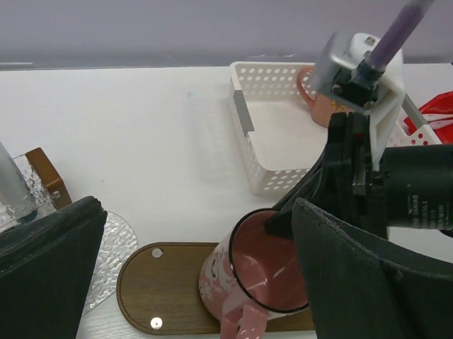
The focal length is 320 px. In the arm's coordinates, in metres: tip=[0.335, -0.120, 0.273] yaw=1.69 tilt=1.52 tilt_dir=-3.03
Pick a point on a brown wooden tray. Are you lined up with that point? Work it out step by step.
Brown wooden tray: at (157, 293)
Where the gripper would land if lowered vertically: (171, 311)
Gap right in the picture ≈ -0.016 m
Gap up in the picture ≈ 0.017 m
Picture right, in the arm's axes = (cos(yaw), sin(yaw)) = (cos(1.69), sin(1.69)) = (-0.119, 0.993)
Picture up, in the arm's axes = (-sin(yaw), cos(yaw)) = (-0.993, -0.119)
Move = gap right × picture right + gap up × picture up = -0.016 × (-0.119, 0.993) + 0.017 × (-0.993, -0.119) = (-0.015, -0.018) m
Goal = tip + move = (0.335, -0.120) + (-0.015, -0.018) = (0.320, -0.138) m
Length of the move = √((-0.015)² + (-0.018)²) = 0.023 m
Lined up (within 0.02 m)? 0.023 ≥ 0.02, so no
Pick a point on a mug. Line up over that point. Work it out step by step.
Mug: at (265, 264)
Where the gripper would land if lowered vertically: (171, 311)
Gap right in the picture ≈ 0.087 m
Gap up in the picture ≈ 0.033 m
Picture right, in the arm's axes = (cos(yaw), sin(yaw)) = (cos(1.69), sin(1.69)) = (-0.119, 0.993)
Picture up, in the arm's axes = (-sin(yaw), cos(yaw)) = (-0.993, -0.119)
Move = gap right × picture right + gap up × picture up = 0.087 × (-0.119, 0.993) + 0.033 × (-0.993, -0.119) = (-0.043, 0.082) m
Goal = tip + move = (0.335, -0.120) + (-0.043, 0.082) = (0.292, -0.038) m
Length of the move = √((-0.043)² + 0.082²) = 0.093 m
Lined up already (within 0.02 m)? 0.093 ≥ 0.02, so no
